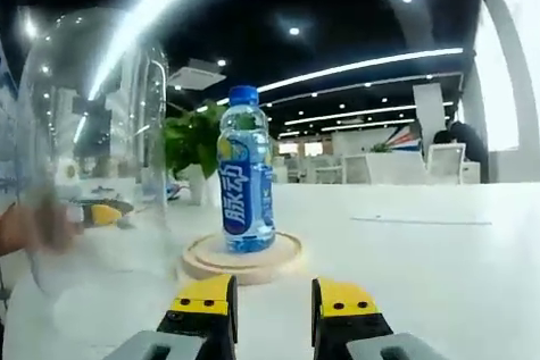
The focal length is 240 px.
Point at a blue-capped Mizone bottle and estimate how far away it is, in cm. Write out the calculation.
Location: (244, 143)
Endpoints: (218, 170), (272, 168)
Apparent span = sqrt((272 - 218)^2 + (170 - 168)^2) = 54 px
Real span: about 6.5 cm
Depth = focal length * real span / apparent span = 240 * 6.5 / 54 = 28.9 cm
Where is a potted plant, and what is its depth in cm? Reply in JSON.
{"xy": [191, 133], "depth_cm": 59.9}
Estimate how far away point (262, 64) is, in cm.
390.0
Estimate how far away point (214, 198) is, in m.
0.703
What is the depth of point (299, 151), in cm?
527.6
